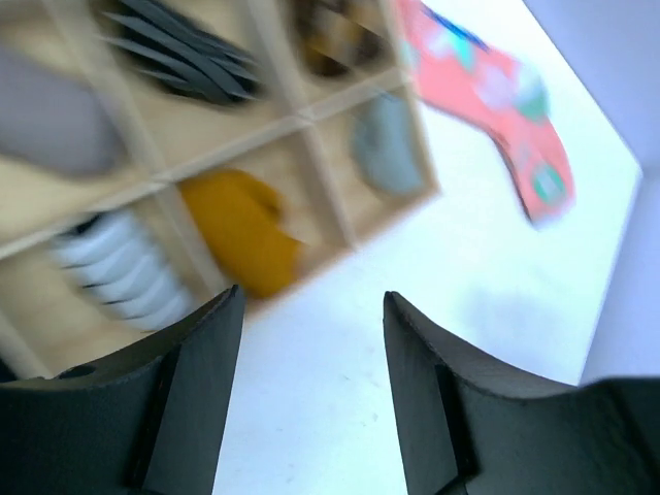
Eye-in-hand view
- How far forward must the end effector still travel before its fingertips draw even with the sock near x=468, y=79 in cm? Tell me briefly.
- Roughly 33.0cm ahead of the tips.
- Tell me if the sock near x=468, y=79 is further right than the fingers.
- Yep
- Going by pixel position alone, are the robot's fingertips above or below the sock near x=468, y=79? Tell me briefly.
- The robot's fingertips appear below the sock near x=468, y=79 in the image.
